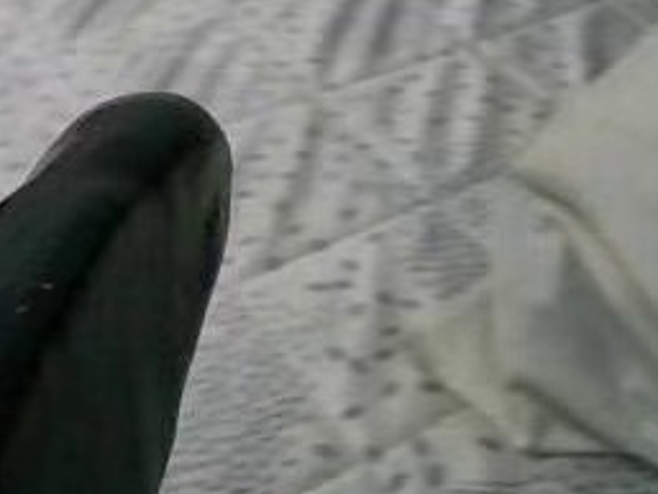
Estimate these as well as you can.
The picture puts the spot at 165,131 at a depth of 0.092 meters.
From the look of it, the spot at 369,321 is 0.418 meters from the camera.
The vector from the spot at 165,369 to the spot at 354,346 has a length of 0.318 meters.
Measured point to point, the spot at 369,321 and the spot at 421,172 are 0.093 meters apart.
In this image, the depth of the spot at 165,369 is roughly 0.093 meters.
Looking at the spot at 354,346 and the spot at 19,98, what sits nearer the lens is the spot at 354,346.
